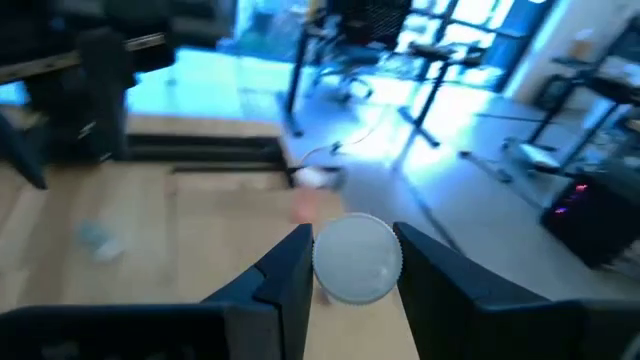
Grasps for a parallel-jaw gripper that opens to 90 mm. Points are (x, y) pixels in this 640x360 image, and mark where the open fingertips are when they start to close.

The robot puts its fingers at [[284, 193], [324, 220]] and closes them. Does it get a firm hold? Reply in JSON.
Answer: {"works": true}

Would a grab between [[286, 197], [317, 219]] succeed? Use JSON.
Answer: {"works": true}

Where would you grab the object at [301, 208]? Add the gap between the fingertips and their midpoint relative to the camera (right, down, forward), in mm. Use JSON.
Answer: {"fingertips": [[274, 199], [331, 215]], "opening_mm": 65, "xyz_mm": [-27, 31, 359]}

